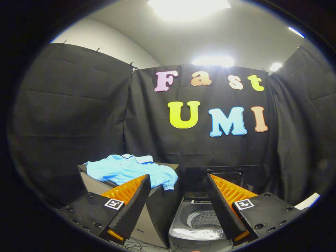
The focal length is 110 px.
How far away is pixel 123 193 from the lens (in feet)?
0.299

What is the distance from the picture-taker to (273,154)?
2.318ft

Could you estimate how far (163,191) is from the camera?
30.4cm

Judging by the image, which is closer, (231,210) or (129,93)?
(231,210)

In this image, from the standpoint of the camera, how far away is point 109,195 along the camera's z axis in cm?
8.1

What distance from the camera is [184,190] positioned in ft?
1.552

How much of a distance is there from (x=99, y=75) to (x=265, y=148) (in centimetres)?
185.0

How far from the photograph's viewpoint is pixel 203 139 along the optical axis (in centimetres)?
101.0

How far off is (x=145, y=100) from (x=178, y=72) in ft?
1.836

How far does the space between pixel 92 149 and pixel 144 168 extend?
2.485 feet

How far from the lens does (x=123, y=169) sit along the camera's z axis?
1.130ft

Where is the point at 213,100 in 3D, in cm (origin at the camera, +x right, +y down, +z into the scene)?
(43.7, -28.7, 103.7)

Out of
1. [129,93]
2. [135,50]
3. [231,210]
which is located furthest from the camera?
[135,50]

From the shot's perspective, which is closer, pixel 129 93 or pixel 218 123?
pixel 218 123

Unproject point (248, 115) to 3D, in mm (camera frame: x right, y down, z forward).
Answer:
(757, -123, 884)

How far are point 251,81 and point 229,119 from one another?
62.5cm

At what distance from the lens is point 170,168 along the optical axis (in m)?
0.392
